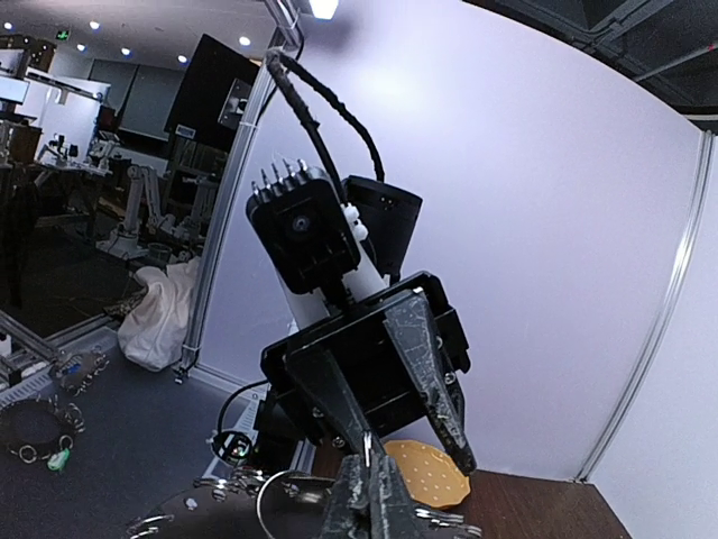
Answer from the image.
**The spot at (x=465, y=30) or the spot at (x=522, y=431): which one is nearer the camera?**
spot at (x=465, y=30)

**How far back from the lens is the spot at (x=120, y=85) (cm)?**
442.6

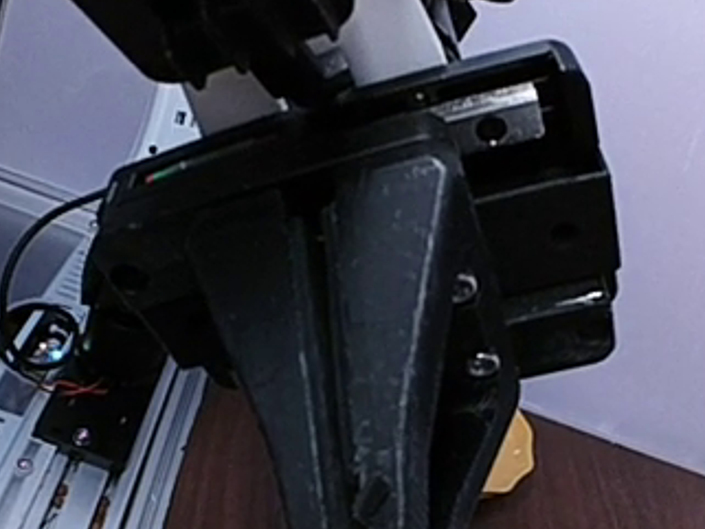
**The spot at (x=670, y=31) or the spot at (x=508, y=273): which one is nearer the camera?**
spot at (x=508, y=273)

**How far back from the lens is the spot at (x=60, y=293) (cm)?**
60.4

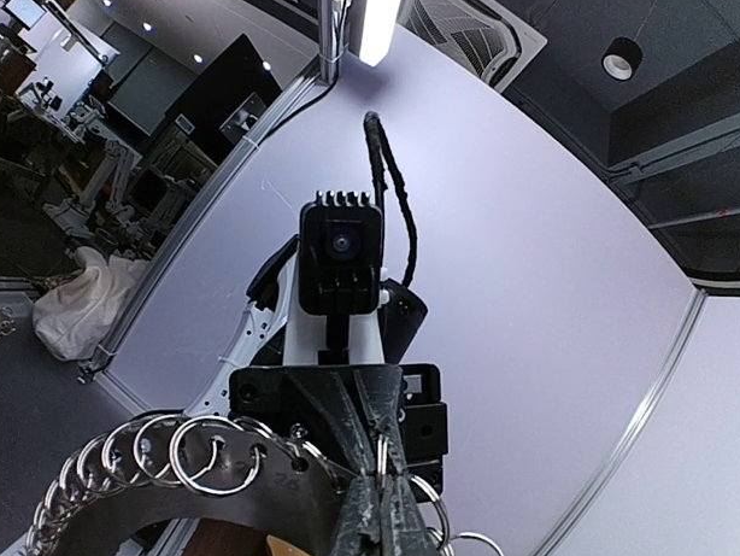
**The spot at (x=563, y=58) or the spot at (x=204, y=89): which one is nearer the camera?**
spot at (x=204, y=89)

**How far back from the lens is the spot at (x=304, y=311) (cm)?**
17.9

